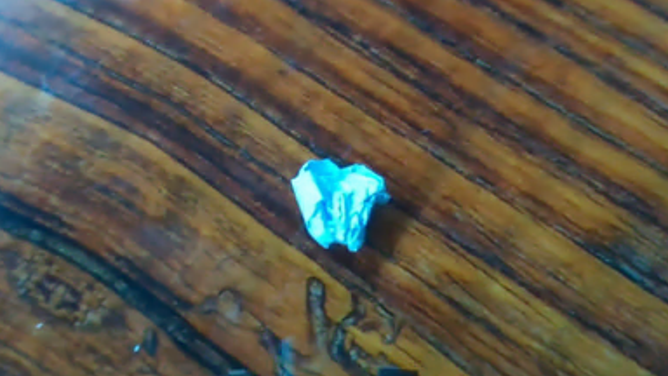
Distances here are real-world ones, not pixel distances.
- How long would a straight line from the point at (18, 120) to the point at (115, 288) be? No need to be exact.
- 81mm
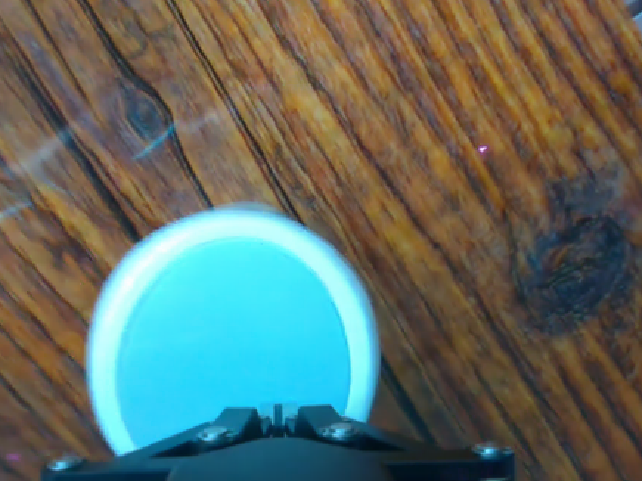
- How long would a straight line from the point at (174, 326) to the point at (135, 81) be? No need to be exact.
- 186mm
